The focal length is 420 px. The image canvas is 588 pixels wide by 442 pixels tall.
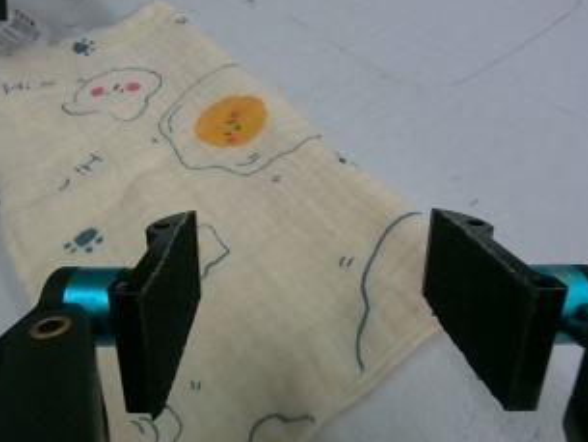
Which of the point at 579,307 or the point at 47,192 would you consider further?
the point at 47,192

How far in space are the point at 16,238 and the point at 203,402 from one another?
0.401ft

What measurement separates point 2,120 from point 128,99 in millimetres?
76

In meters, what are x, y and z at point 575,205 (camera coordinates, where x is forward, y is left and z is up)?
(0.171, -0.111, 0.006)

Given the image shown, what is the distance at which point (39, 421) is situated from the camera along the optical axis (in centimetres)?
4.6

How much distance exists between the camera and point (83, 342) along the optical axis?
58 mm

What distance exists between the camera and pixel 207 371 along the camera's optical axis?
141 mm

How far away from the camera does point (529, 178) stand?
0.597 feet

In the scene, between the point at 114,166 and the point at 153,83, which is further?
the point at 153,83

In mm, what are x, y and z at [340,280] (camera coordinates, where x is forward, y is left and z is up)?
(159, -17, -22)

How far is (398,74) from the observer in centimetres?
23.3

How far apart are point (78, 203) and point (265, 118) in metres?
0.102

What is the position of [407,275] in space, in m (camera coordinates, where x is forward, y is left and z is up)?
(0.158, -0.042, -0.020)

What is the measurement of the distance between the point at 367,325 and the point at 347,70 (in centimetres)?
15.2

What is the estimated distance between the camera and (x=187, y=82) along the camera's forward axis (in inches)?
9.72

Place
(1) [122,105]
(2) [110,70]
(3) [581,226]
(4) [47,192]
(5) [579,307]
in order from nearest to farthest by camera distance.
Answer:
(5) [579,307] → (3) [581,226] → (4) [47,192] → (1) [122,105] → (2) [110,70]

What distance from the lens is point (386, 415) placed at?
0.129 metres

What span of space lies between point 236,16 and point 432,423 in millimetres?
273

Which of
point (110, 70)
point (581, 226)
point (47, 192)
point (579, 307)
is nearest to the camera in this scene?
point (579, 307)

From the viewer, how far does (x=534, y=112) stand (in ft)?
0.675

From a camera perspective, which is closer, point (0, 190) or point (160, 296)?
point (160, 296)

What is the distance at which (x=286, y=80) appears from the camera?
0.789 feet

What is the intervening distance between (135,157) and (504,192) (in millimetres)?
173
